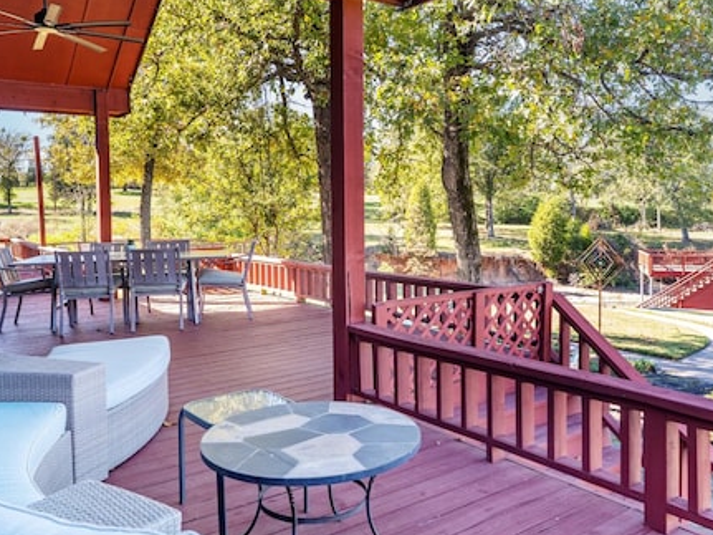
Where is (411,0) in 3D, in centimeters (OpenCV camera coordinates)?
(33, -163, 388)

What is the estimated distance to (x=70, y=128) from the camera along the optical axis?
1436 centimetres

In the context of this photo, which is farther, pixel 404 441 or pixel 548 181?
pixel 548 181

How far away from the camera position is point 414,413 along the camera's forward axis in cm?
364

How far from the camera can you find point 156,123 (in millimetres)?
11152

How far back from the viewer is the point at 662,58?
22.9 feet

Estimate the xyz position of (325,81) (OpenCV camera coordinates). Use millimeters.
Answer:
(-470, -2764, 9502)

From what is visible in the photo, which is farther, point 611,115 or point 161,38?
point 161,38

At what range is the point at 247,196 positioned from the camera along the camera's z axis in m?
13.1

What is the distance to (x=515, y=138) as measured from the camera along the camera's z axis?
26.8 ft

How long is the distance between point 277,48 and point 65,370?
7612 mm

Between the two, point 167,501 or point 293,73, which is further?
point 293,73

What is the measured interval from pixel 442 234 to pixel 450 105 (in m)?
17.5

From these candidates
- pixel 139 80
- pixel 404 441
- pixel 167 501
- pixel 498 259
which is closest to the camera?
pixel 404 441

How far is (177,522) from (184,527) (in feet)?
3.85

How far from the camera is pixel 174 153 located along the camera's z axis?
12790 mm

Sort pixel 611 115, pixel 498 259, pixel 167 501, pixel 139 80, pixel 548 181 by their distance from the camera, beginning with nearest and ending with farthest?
pixel 167 501 < pixel 611 115 < pixel 548 181 < pixel 139 80 < pixel 498 259

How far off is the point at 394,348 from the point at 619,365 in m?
2.43

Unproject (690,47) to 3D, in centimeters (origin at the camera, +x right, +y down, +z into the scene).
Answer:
(365, -240, 692)

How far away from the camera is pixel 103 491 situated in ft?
5.94

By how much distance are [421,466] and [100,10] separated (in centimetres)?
649

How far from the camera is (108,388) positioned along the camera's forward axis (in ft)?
10.2

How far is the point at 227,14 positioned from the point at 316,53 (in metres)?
1.54
